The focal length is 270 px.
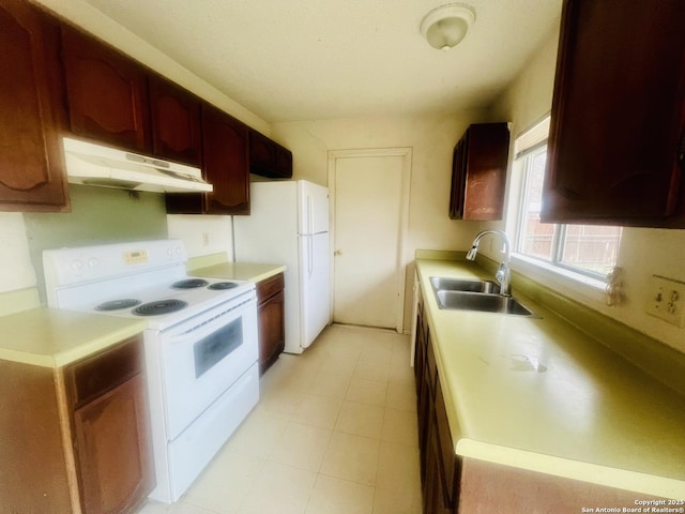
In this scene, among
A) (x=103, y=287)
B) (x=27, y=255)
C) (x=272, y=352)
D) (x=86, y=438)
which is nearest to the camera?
(x=86, y=438)

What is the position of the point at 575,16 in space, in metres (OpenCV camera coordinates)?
(0.69, -0.72, 0.80)

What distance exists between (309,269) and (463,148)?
1.75 meters

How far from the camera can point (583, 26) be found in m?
0.76

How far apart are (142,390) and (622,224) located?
5.84 ft

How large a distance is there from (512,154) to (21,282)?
2.99 m

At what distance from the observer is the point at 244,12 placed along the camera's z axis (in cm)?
142

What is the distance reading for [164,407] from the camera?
4.02 feet

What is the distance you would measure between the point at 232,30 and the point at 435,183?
220 cm

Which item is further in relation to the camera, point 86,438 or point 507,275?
point 507,275

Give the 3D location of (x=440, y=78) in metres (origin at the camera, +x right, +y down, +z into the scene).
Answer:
(0.77, -1.39, 2.09)

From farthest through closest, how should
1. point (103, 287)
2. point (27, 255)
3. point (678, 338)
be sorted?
point (103, 287) > point (27, 255) > point (678, 338)

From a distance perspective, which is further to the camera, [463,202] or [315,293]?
[315,293]

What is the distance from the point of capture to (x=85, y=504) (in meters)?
1.00

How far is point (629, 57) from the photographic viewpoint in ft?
2.00

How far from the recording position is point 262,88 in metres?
2.29

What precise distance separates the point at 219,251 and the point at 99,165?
4.81 feet

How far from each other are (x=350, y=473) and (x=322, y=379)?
872mm

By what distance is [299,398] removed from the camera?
2.06 m

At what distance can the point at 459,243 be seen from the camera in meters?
2.95

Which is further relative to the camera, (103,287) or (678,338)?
(103,287)

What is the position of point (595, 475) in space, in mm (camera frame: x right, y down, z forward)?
(474, 410, 500)

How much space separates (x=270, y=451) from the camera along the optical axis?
1.61m
